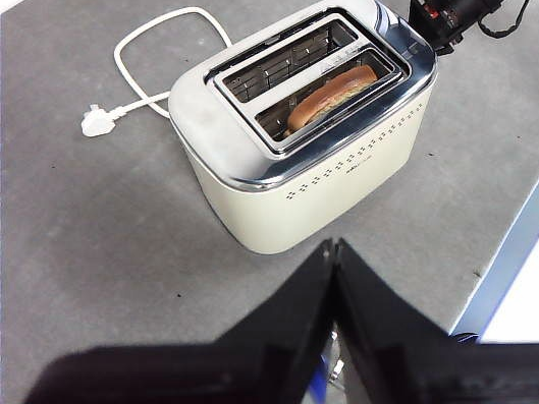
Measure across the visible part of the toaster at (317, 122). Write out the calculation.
Physical size ≈ 21.2 cm
Opposite edges: (260, 30), (364, 196)
Size in pixels = √((364 − 260)² + (196 − 30)²) = 196 px
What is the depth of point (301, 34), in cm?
46.0
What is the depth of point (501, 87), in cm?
66.8
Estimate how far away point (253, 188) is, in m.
0.372
